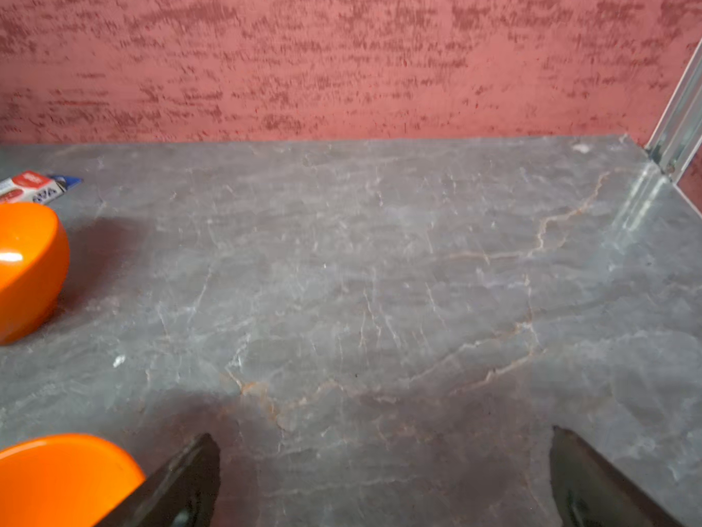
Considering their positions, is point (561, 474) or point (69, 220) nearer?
point (561, 474)

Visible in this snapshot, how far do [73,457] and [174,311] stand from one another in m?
0.124

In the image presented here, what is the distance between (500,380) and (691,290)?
16.3 cm

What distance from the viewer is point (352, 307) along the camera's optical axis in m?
0.252

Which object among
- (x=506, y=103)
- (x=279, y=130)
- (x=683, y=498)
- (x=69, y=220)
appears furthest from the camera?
(x=279, y=130)

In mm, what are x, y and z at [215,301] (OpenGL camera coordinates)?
(-100, -26, -269)

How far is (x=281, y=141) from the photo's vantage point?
0.425 meters

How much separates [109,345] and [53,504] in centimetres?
11.4

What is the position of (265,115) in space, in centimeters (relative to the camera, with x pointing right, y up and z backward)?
(-10.5, 17.3, -44.0)

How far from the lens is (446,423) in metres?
0.193

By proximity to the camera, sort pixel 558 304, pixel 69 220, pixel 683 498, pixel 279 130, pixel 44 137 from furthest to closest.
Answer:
pixel 44 137 → pixel 279 130 → pixel 69 220 → pixel 558 304 → pixel 683 498

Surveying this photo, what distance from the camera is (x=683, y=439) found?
172mm

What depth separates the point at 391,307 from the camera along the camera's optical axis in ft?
0.816

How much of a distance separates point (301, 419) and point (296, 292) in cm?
9.0

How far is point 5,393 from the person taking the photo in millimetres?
237

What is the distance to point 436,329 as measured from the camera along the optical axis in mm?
233

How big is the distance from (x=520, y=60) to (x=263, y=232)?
12.45 inches

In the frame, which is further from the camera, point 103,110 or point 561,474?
point 103,110

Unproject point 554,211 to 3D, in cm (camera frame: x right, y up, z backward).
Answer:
(18.4, 4.4, -29.8)

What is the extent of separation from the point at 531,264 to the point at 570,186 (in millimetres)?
115

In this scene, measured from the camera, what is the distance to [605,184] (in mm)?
315

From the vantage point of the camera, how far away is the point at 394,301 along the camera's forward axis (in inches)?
9.92

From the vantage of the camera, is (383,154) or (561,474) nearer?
(561,474)
